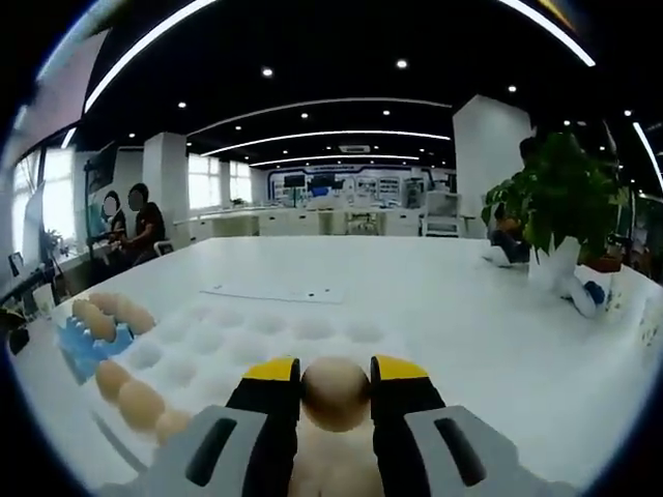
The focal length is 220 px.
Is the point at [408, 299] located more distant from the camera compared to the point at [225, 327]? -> Yes.
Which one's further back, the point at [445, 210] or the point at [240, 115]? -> point at [240, 115]
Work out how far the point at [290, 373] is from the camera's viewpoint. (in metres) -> 0.087
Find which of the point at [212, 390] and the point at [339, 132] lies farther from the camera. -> point at [339, 132]
